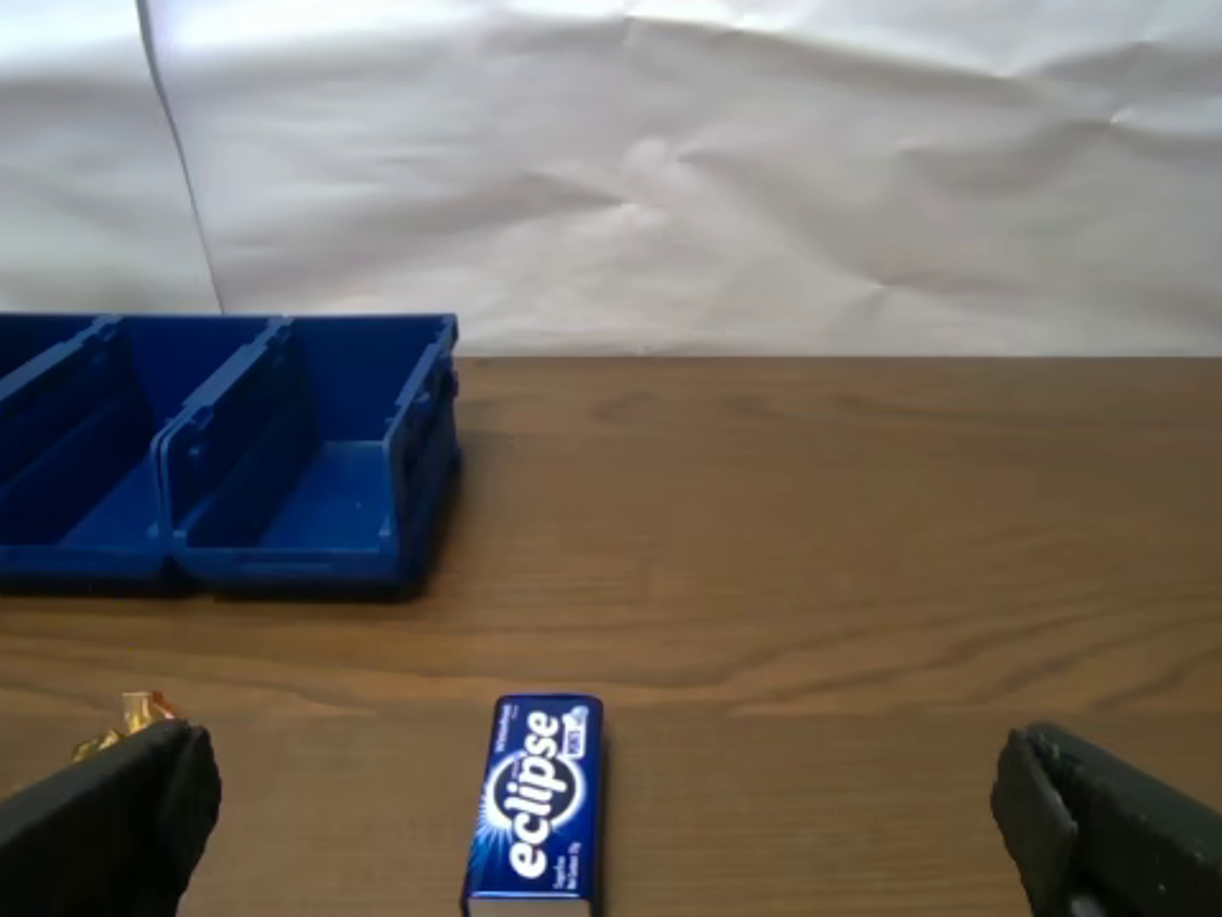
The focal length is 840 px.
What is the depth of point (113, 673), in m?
0.343
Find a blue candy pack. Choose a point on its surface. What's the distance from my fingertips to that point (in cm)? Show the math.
Where the fingertips would meet: at (619, 723), depth ≈ 9.9 cm
Blue candy pack: at (533, 857), depth ≈ 24.3 cm
Forward = object depth − fingertip depth = 24.3 − 9.9 = 14.4 cm
Right of the fingertips ≈ -2.5 cm
Down from the fingertips ≈ 8.4 cm
Distance = √(forward² + right² + down²) = √(14.4² + (-2.5)² + 8.4²) = 16.9 cm
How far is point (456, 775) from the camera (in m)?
0.298
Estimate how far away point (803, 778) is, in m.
0.296
